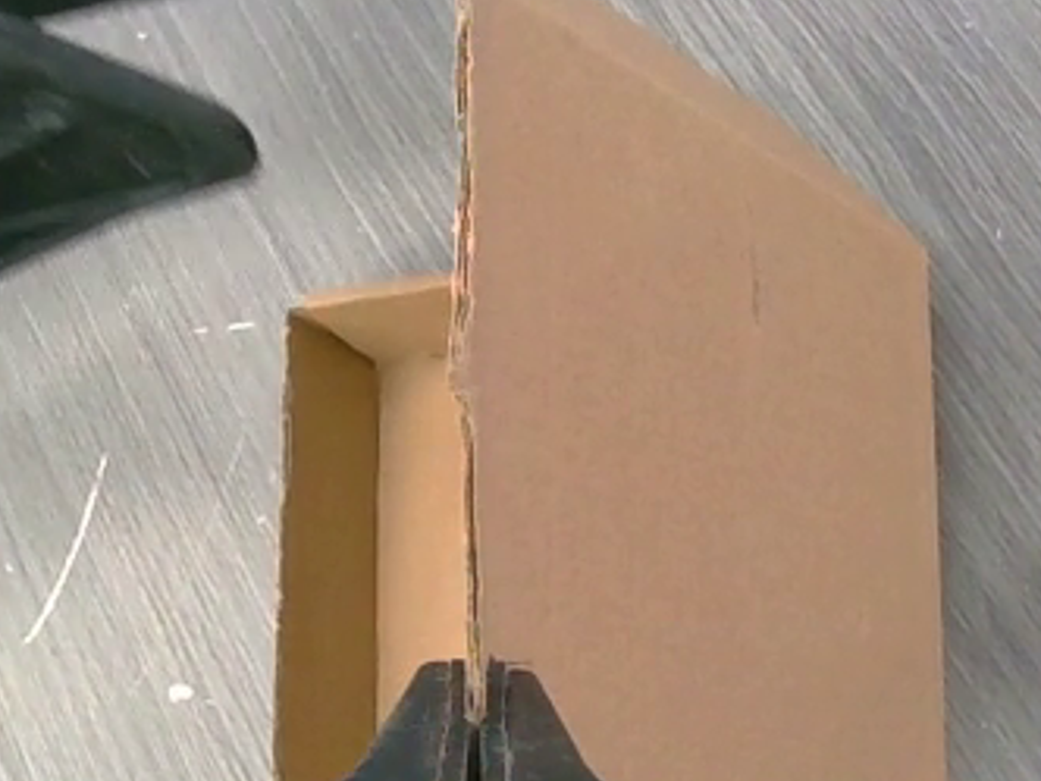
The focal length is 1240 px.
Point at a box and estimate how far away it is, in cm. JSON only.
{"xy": [625, 459], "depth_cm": 20.3}
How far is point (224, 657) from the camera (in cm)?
45.2
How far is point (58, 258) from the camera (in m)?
0.492
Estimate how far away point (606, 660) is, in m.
0.190
